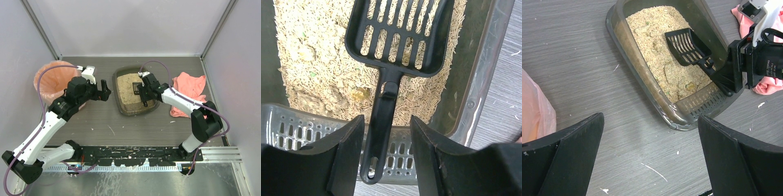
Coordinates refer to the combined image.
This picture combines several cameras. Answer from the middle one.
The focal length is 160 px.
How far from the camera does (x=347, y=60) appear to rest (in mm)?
199

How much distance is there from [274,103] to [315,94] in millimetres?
61

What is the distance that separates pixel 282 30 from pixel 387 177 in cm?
21.6

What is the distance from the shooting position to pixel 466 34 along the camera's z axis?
0.183 m

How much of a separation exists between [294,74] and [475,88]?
0.708 ft

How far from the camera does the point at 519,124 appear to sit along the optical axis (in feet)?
0.748

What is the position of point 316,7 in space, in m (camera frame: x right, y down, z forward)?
(-0.085, -0.107, 0.184)

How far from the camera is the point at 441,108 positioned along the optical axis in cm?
21.8

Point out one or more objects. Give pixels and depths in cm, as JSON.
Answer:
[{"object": "litter", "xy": [314, 73], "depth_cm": 21.1}]

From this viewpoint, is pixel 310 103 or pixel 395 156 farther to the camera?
pixel 310 103

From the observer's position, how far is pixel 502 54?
208 millimetres

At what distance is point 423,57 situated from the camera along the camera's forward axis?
0.199m

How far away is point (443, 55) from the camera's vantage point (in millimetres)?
171

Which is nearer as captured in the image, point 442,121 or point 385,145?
point 385,145

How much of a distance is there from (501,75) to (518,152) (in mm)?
225

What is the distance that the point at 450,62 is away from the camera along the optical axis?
0.671 ft

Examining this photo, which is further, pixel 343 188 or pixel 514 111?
pixel 514 111

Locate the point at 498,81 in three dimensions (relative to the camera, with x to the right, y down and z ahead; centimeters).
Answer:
(14.9, -2.5, 21.6)
